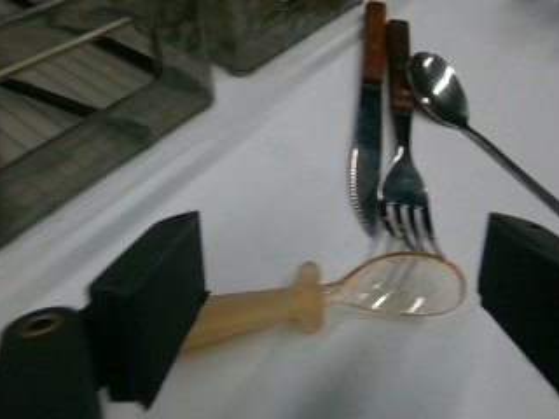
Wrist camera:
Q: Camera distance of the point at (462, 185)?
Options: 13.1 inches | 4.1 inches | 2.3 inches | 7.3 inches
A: 7.3 inches
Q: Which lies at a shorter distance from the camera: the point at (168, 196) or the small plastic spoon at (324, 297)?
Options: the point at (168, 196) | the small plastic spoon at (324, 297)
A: the small plastic spoon at (324, 297)
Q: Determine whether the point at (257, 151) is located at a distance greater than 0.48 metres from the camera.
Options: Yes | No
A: No
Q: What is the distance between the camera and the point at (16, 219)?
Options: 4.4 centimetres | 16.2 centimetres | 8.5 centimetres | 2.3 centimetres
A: 16.2 centimetres
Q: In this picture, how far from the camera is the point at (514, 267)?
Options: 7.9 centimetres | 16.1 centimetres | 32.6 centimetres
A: 7.9 centimetres
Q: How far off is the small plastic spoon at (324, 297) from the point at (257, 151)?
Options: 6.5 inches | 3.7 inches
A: 3.7 inches
